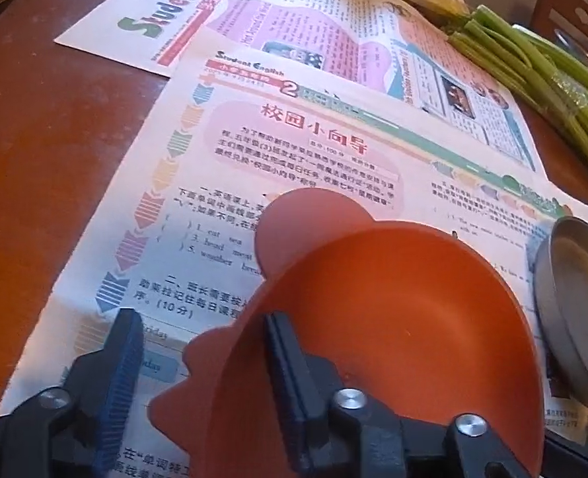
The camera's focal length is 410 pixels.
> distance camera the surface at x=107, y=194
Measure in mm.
152 millimetres
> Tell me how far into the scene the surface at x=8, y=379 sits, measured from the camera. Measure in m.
0.102 metres
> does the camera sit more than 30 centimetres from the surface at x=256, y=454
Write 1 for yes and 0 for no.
0
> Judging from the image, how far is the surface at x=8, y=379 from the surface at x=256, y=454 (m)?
0.082 metres
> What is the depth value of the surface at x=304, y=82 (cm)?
23.4 centimetres
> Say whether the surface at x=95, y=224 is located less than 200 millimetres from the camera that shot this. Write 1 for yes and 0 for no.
1
